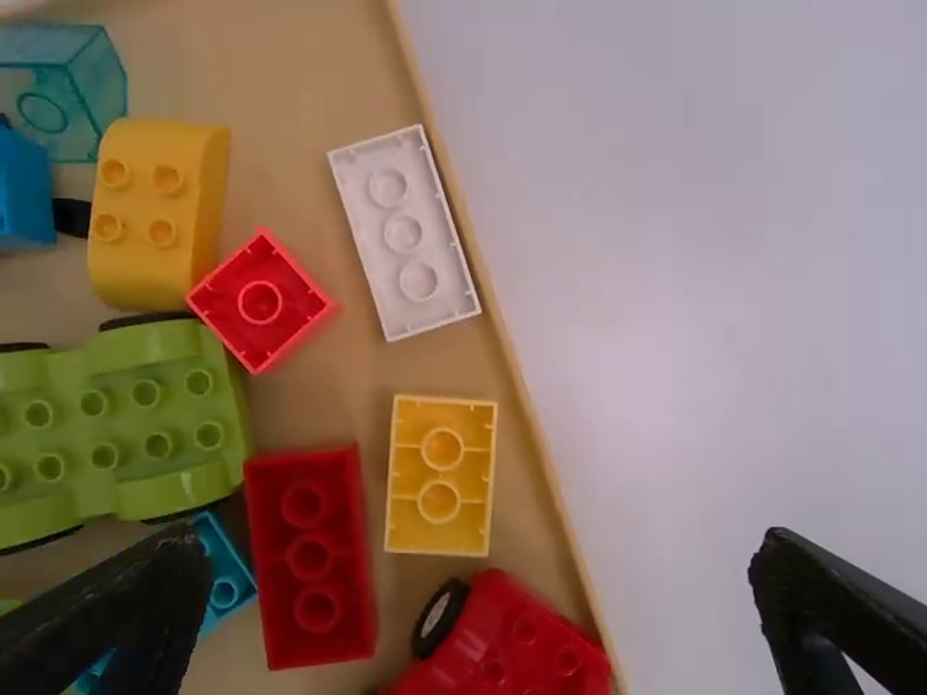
1. the small yellow block located at (x=442, y=475), width
Report lengths in centimeters.
3.2 cm
2. To pick up the red square block located at (x=262, y=303), how wide is it across? Report lengths in centimeters.
3.2 cm
3. I'm wondering whether the dark red block located at (x=312, y=553) is less wide than 2 cm.
no
4. Can you estimate how long the rounded yellow block located at (x=157, y=213) is? Report lengths in centimeters.
6.0 cm
5. In the real world, how long is the small yellow block located at (x=442, y=475)? Report lengths in centimeters.
4.7 cm
